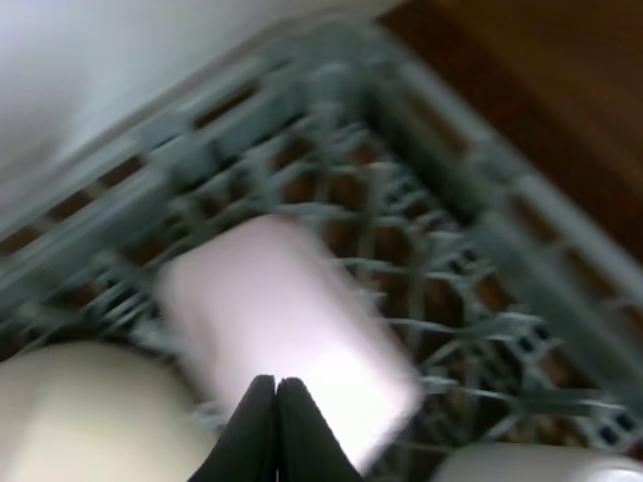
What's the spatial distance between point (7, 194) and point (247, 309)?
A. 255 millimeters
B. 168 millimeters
A.

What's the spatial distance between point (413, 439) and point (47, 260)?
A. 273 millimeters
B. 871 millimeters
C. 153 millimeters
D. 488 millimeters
A.

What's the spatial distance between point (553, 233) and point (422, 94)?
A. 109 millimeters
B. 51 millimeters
A.

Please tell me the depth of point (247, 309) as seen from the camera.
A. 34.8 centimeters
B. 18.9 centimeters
B.

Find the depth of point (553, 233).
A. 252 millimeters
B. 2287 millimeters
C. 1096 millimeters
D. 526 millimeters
A.

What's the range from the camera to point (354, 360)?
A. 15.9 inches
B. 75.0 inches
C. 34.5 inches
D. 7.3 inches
D.

